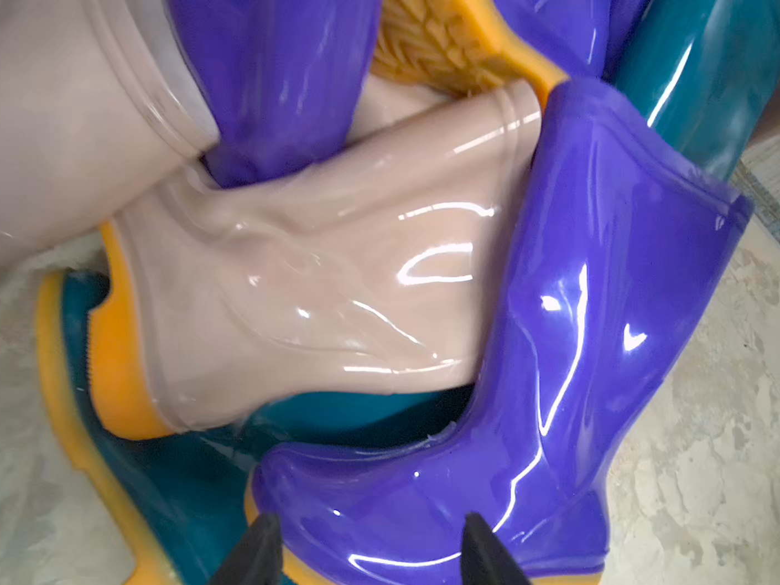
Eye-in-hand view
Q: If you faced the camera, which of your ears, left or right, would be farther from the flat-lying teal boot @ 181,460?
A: left
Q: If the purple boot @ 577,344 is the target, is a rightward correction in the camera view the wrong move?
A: no
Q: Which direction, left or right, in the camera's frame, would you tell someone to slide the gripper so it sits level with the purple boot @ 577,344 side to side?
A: right
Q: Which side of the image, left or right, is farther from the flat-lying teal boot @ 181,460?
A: right
